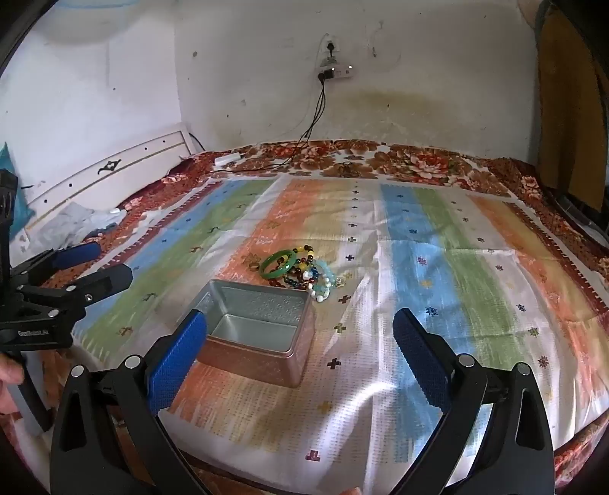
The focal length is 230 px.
The spot at pixel (168,277) is it farther from camera than the spot at pixel (198,234)?
A) Yes
B) No
B)
Between the spot at pixel (381,59) and the spot at pixel (306,312), which is nearer the lens?
A) the spot at pixel (381,59)
B) the spot at pixel (306,312)
B)
Length of the straight line joining the spot at pixel (168,277) and the spot at pixel (222,443)?
A) 0.196m
B) 0.115m
C) 0.333m
C)
Given 0.13m, is the spot at pixel (222,443) nearer the camera than that?
A) No
B) Yes
A)
What's the spatial distance between the spot at pixel (360,104) and the spot at pixel (306,312)?
A) 0.383m
B) 0.640m
C) 1.067m
C)
